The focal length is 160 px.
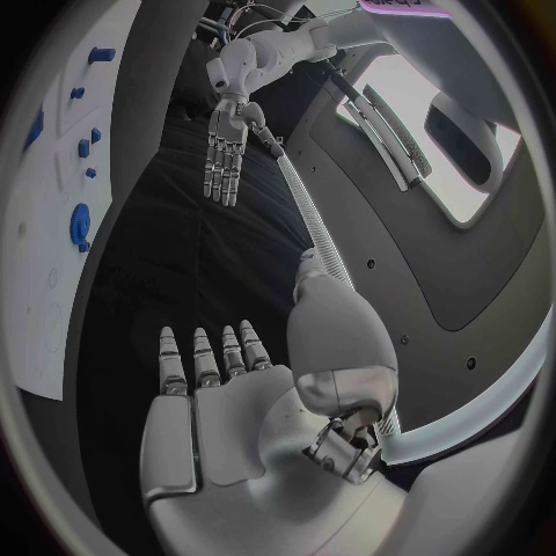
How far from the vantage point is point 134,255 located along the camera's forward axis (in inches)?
19.07

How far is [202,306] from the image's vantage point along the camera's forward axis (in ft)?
2.03

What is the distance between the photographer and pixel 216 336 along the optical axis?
59.7 centimetres
